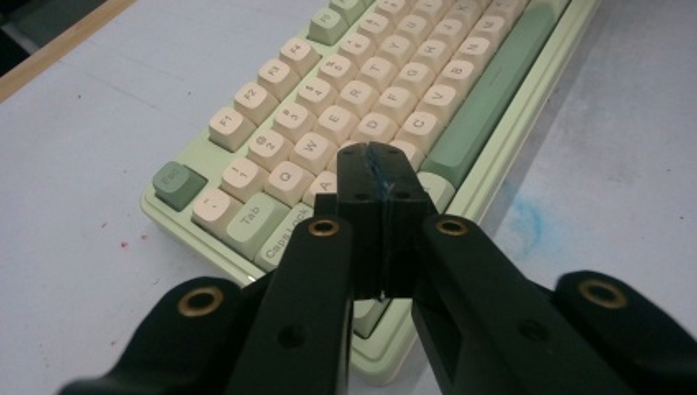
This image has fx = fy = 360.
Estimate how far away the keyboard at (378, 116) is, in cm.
17.4
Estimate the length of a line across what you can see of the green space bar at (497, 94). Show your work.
Physical size ≈ 1.7 cm
Edges: (478, 83), (509, 102)
Apparent size = √((509 - 478)² + (102 - 83)²) = 36 px
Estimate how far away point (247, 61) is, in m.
0.265
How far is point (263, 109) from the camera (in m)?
0.182
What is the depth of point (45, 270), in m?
0.199
